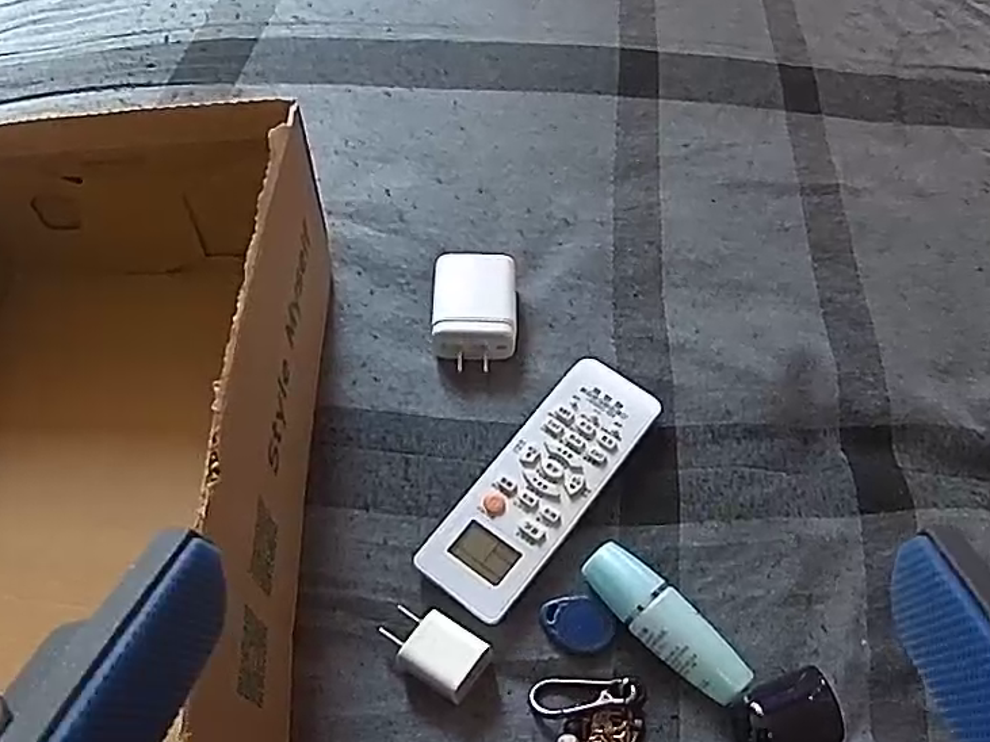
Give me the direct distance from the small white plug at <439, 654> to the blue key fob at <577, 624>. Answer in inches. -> 2.5 in
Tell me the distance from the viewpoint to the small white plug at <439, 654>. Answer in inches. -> 12.3 in
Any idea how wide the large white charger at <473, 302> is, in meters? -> 0.044 m
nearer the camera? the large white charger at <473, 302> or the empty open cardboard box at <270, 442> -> the empty open cardboard box
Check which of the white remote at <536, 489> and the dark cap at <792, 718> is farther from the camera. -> the white remote
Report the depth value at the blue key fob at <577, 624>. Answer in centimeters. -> 34.0 cm
